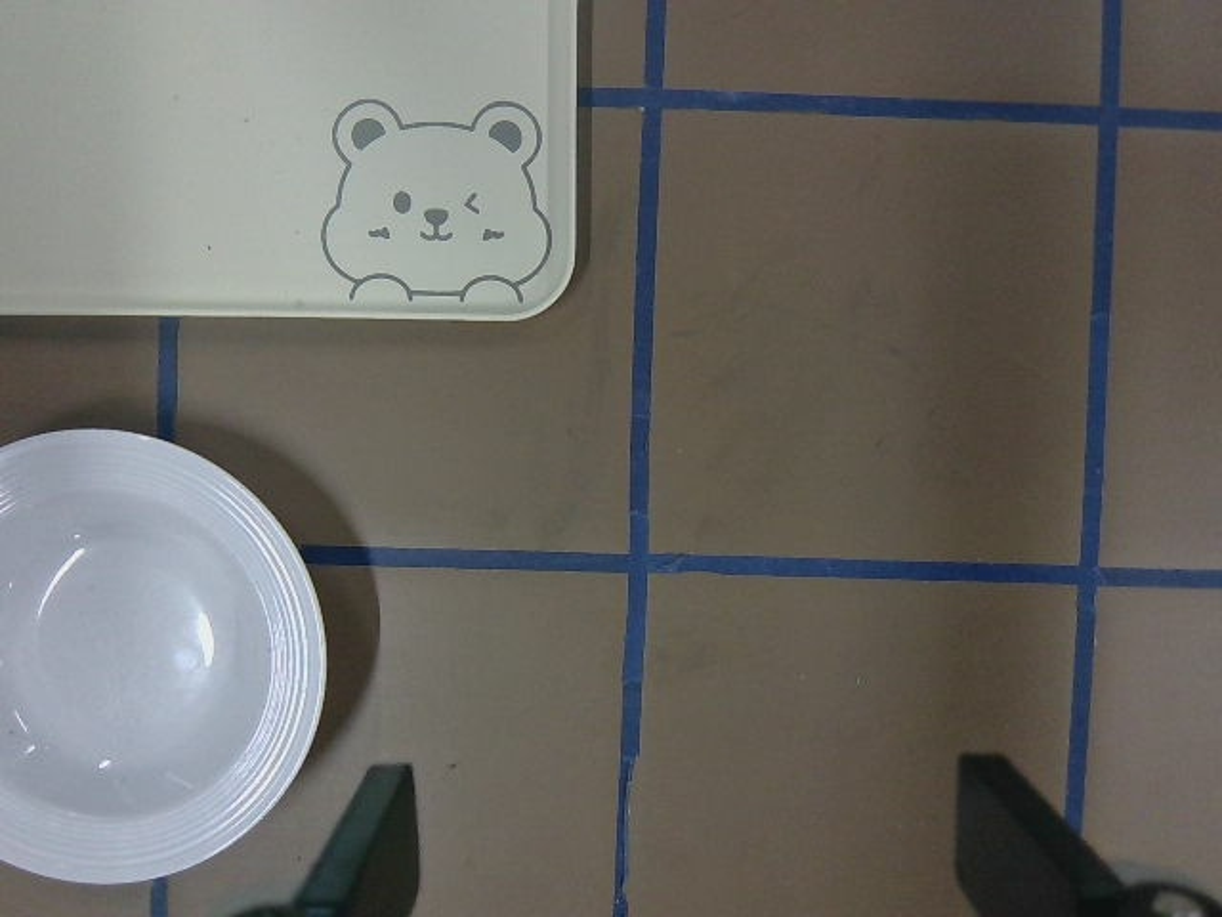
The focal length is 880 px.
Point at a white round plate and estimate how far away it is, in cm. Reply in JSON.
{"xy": [163, 648], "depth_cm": 44.6}
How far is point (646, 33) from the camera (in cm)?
44.7
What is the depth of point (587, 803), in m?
0.46
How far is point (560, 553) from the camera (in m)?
0.46
